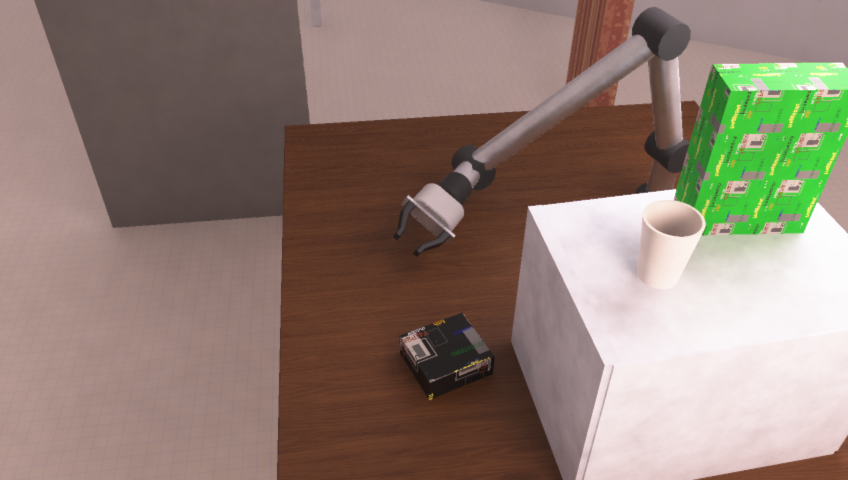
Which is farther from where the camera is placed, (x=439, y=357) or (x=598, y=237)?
(x=439, y=357)

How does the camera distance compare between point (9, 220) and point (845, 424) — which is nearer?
point (845, 424)

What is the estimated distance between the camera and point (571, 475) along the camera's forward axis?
93.9 centimetres

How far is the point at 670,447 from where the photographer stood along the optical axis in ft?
2.99

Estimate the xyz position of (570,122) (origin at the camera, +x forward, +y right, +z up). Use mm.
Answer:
(1628, 317, 254)

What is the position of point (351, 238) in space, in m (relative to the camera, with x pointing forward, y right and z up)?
(1.334, -0.129, 0.003)

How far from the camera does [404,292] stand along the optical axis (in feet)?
4.04

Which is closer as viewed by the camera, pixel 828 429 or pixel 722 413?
pixel 722 413

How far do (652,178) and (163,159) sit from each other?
1.49m

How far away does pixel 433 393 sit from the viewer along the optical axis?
1064mm

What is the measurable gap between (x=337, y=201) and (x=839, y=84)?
0.86 meters

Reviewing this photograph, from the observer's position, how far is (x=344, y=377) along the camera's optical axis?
3.609 feet

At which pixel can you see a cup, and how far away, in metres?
(664, 249), 0.821 metres

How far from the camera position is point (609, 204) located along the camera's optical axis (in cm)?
98.6

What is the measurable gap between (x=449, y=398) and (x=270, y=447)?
858 mm

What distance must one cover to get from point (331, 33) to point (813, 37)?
6.854 ft

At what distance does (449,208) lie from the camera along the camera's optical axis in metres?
1.25

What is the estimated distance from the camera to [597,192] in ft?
4.73
